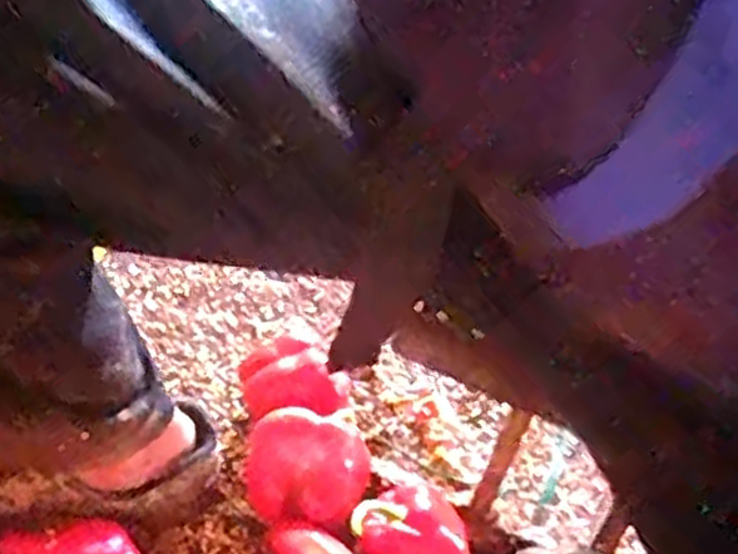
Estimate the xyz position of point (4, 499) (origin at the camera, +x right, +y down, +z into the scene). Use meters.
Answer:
(-0.261, 0.160, 0.614)

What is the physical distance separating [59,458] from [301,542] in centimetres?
19.2

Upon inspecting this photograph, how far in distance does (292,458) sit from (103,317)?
219mm

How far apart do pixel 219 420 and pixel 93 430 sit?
20.4 cm

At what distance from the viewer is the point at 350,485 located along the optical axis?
667 millimetres

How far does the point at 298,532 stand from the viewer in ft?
2.119

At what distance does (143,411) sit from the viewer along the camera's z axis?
1.849 ft

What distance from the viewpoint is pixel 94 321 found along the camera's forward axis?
49.1 cm

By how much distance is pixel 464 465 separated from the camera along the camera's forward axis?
76.9 centimetres

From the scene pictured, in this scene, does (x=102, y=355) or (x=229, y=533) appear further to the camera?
(x=229, y=533)

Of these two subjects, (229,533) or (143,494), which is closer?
(143,494)

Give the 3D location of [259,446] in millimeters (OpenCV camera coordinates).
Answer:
(-81, 127, 667)

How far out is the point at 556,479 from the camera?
0.770 m

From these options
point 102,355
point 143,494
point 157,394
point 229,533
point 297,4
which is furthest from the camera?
point 229,533

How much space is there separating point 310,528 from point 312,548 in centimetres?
1.4

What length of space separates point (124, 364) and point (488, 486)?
31.1 cm

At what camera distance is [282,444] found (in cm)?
66.6

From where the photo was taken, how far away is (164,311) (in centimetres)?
76.5

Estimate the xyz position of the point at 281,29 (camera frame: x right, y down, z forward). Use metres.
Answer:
(-0.037, -0.104, 0.381)

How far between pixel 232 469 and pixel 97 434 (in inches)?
7.80

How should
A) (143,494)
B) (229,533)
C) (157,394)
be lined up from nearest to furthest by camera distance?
(157,394) → (143,494) → (229,533)

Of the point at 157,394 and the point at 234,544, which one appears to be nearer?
the point at 157,394

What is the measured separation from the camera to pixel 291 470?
0.659 metres
